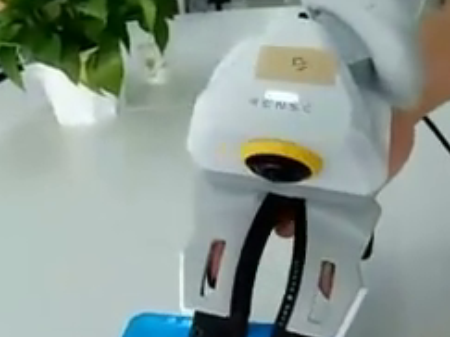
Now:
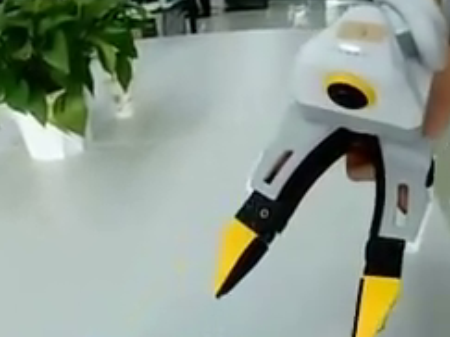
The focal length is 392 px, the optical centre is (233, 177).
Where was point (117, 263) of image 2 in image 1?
[162, 225]
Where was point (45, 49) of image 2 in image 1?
[79, 0]
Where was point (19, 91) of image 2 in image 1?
[50, 46]
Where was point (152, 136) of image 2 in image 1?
[189, 100]
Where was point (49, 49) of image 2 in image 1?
[84, 0]
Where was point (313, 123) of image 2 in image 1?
moved
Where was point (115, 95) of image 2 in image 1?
[149, 59]
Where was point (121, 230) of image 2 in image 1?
[163, 191]
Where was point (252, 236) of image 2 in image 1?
moved
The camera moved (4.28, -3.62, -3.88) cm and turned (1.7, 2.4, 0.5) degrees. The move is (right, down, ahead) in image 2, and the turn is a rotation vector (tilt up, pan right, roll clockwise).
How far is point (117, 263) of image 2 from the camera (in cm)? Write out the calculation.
In image 1: (162, 225)
Lens distortion: too large to triangulate
Depth by eye ~ 41.3 cm
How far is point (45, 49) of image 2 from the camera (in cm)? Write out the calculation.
In image 1: (79, 0)
Lens distortion: too large to triangulate
Depth by eye ~ 49.4 cm
